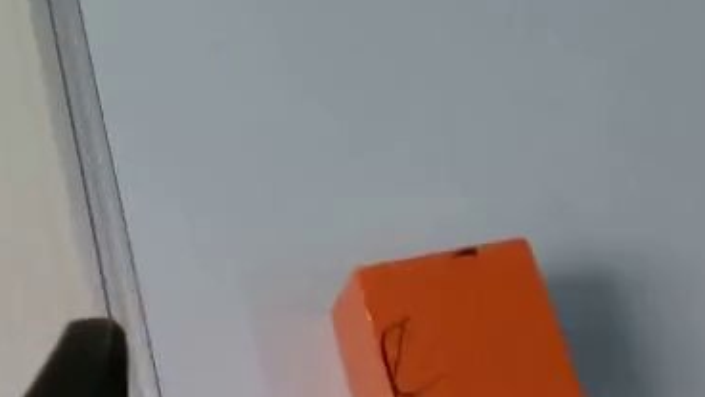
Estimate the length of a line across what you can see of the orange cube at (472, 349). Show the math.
Actual size ~ 6.6 cm
Edge pixels: (347, 381), (561, 327)
Size in the image = sqrt((561 - 347)**2 + (381 - 327)**2) = 221 px
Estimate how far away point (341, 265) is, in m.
0.384
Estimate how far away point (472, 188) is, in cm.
40.0
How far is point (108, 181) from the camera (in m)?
0.397
